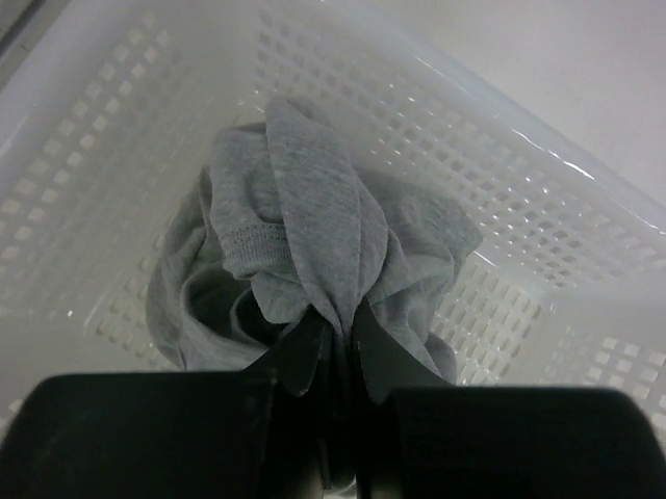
For this image, determine the depth of point x=127, y=237.
Answer:
about 9.8 inches
Where along the depth axis is point x=355, y=188, counting from the camera?
Answer:
about 5.9 inches
Who's farther from the camera here, point x=272, y=362 or point x=401, y=423?
Answer:
point x=272, y=362
Estimate, in the real 3D scene, the distance from point x=109, y=24 to point x=401, y=423.
Answer:
about 8.0 inches
Which is further into the scene, point x=641, y=272 or point x=109, y=24?
Answer:
point x=641, y=272
Please tell me the depth of point x=130, y=205 as seen from the camera.
Answer:
about 9.5 inches
